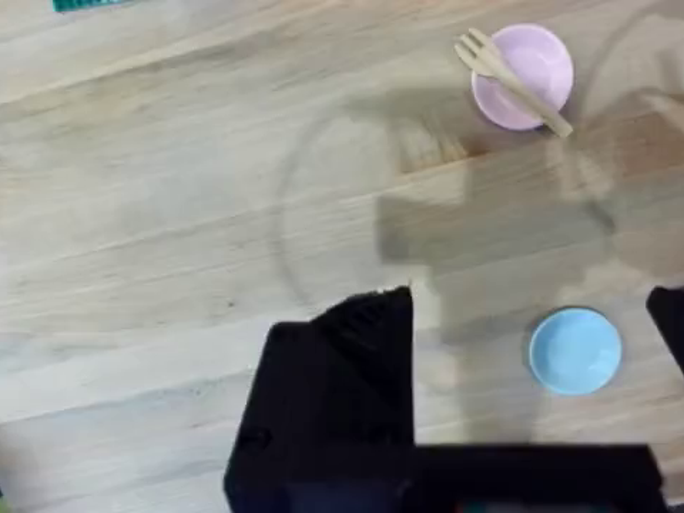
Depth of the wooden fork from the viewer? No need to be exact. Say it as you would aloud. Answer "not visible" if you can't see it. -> Forty-one centimetres
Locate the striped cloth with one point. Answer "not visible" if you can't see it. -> not visible
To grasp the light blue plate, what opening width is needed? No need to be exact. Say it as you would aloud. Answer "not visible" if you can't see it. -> Eight centimetres
